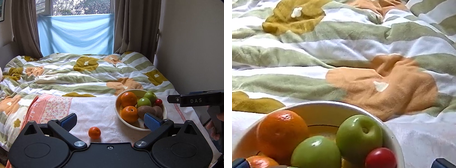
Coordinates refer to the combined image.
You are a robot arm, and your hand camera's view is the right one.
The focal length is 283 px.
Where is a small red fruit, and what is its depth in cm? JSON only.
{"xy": [380, 162], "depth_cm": 27.7}
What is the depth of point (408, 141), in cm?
35.0
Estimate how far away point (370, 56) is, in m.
0.80
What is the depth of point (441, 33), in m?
0.82
